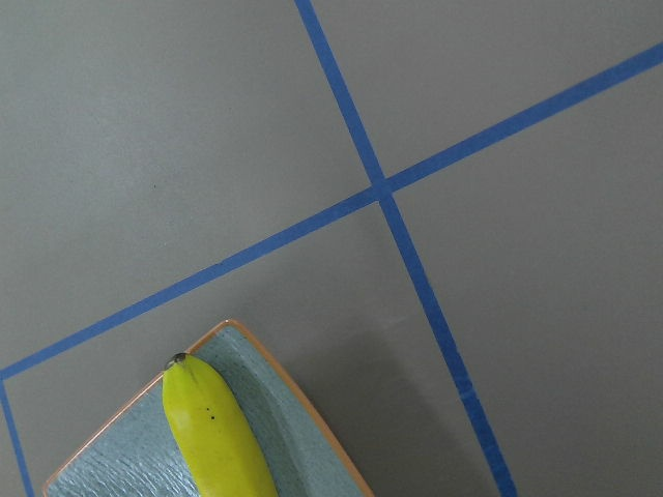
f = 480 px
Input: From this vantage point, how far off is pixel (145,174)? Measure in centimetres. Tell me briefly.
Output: Roughly 38.3 centimeters from the viewpoint.
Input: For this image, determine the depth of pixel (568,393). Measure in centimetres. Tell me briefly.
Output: Somewhere near 27.4 centimeters.
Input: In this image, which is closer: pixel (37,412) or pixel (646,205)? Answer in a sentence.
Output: That would be pixel (646,205).
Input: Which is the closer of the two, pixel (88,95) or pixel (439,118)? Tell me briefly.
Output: Pixel (439,118), it seems.
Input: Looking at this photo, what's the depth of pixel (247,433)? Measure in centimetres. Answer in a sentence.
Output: That's 28.0 centimeters.
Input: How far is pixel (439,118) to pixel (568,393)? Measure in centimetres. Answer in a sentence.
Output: The distance is about 17.9 centimeters.
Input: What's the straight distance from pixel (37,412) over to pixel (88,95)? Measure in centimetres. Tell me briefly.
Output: 28.5 centimeters
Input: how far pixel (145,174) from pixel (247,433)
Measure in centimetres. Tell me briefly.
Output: Just about 22.0 centimeters.
